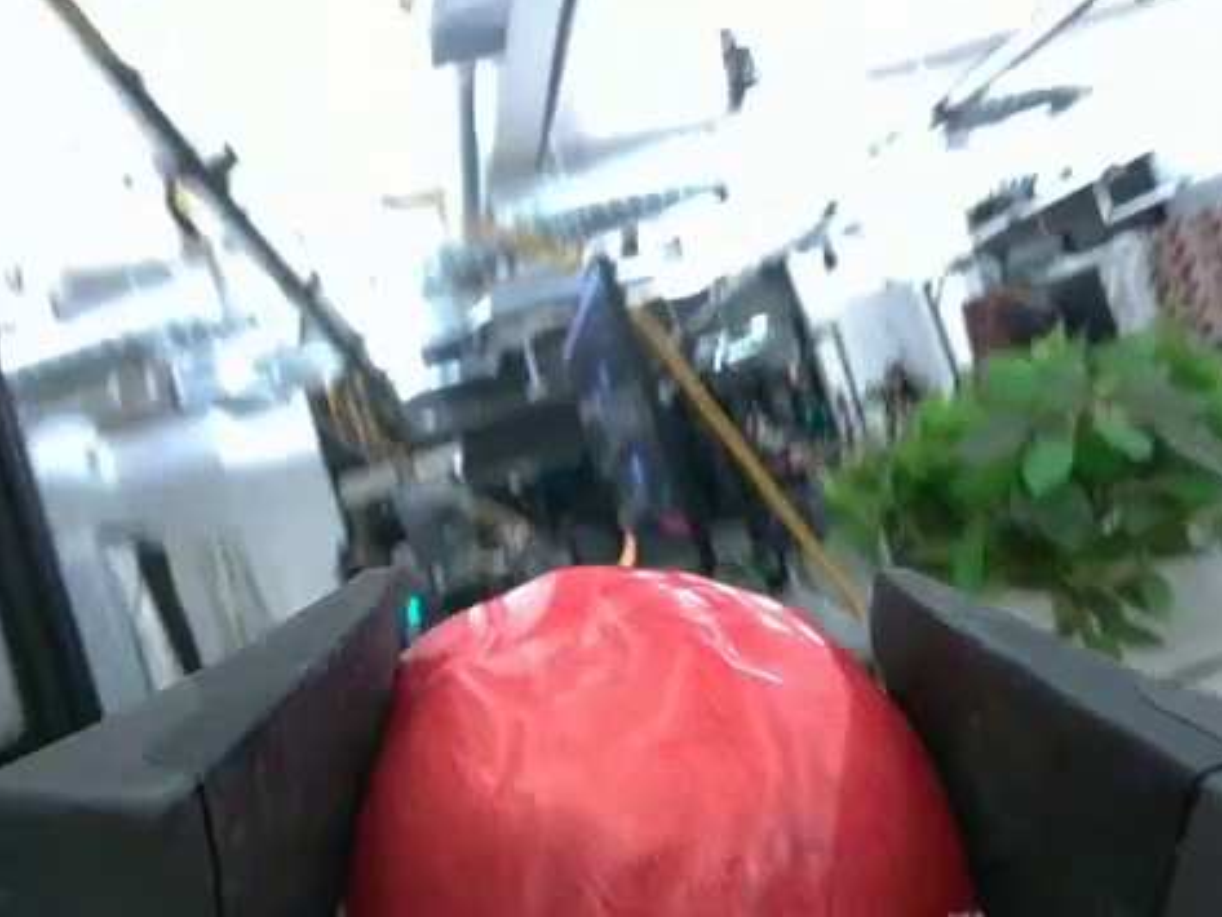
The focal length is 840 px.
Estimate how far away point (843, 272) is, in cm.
457.5
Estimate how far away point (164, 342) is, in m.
3.943
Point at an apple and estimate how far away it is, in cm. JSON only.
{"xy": [639, 747], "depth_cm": 8.1}
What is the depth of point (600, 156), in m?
4.737
